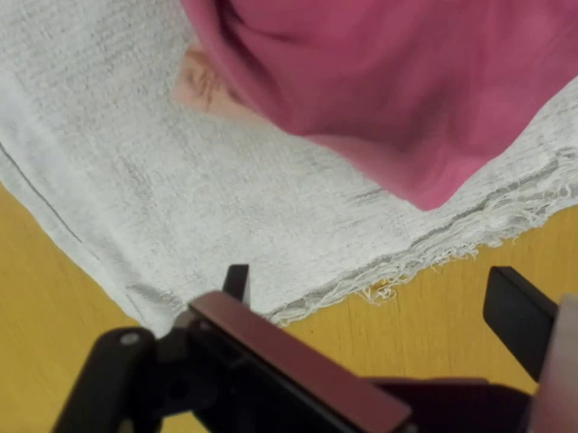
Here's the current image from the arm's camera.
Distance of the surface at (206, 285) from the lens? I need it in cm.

31.6 centimeters.

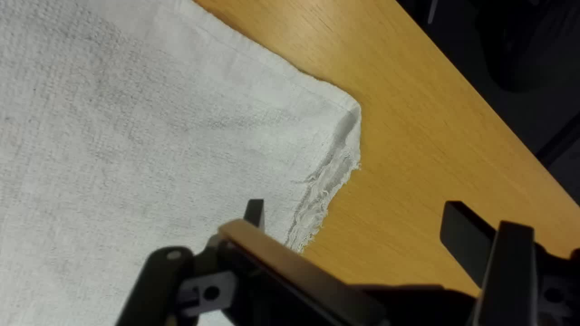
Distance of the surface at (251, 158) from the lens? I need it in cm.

31.2 centimeters.

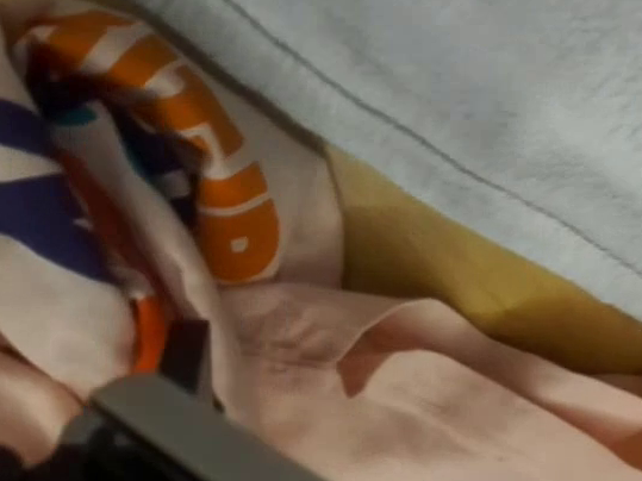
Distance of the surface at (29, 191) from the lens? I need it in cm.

18.0 centimeters.

